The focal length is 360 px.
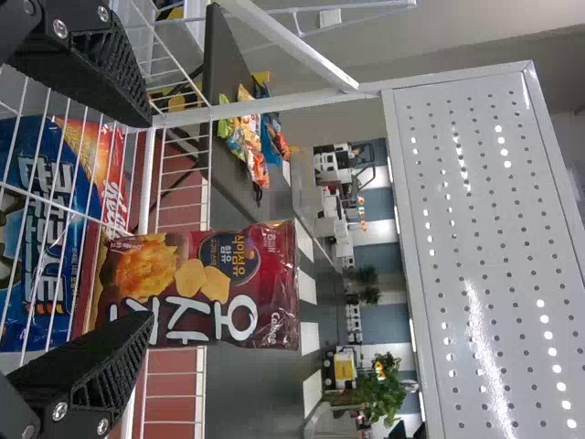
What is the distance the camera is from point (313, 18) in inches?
78.35

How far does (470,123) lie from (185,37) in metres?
1.84

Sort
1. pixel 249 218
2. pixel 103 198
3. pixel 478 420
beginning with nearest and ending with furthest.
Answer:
1. pixel 478 420
2. pixel 103 198
3. pixel 249 218

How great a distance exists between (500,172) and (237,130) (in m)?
1.08

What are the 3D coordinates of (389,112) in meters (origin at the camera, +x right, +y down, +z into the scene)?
(0.121, -0.136, 0.468)

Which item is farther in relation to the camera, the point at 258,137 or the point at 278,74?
the point at 278,74

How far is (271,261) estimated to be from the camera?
1.399 ft

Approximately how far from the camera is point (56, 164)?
409 millimetres

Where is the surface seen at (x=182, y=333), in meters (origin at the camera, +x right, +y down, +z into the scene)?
(-0.120, 0.123, 0.378)

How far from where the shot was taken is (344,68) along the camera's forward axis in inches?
77.41

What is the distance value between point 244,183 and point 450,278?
1.19 meters

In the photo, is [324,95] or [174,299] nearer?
[174,299]

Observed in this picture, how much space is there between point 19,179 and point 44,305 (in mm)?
141

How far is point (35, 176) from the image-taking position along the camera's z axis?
40.0 centimetres

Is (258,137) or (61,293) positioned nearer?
(61,293)

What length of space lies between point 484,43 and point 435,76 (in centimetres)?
168.7

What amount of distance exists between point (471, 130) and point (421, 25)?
174.6 cm

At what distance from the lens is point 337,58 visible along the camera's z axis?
6.479 feet

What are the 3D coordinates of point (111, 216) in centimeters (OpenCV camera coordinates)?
(-23.2, -0.1, 45.1)

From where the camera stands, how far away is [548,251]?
387 millimetres

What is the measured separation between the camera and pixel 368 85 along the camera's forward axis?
1.591ft

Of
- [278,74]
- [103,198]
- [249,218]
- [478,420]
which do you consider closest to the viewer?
[478,420]

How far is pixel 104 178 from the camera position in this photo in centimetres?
45.0
